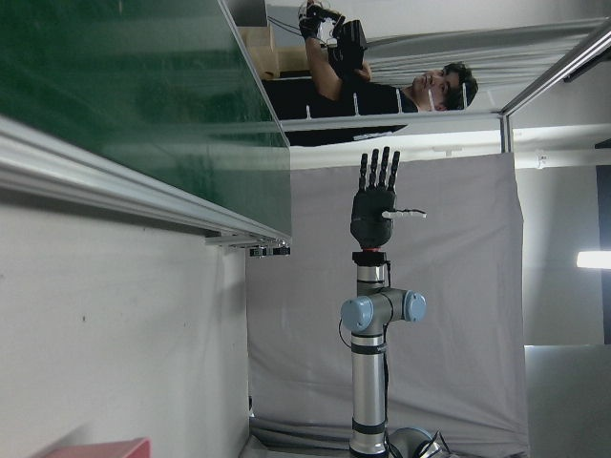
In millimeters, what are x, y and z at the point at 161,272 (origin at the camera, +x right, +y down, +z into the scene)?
(-276, 83, 838)

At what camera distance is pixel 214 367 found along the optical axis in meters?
1.150

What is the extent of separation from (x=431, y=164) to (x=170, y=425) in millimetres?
1153

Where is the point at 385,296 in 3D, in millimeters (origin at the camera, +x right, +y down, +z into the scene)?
(193, 166, 1084)

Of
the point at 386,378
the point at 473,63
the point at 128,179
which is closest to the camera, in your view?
the point at 128,179

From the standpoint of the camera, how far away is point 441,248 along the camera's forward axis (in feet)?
4.972

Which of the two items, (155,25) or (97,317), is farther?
(97,317)

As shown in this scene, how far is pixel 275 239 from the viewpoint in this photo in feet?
3.263

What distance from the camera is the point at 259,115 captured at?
0.812 m

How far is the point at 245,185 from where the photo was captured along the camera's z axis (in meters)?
0.673

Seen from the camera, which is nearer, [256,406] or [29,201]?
[29,201]

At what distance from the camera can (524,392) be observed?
4.825 ft

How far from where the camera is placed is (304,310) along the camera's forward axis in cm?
154.8

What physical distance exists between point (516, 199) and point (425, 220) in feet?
1.043

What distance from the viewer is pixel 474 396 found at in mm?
1476

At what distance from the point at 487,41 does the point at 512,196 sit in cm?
142.0

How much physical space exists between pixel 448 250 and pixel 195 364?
0.928 metres

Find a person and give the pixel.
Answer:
(382, 99)
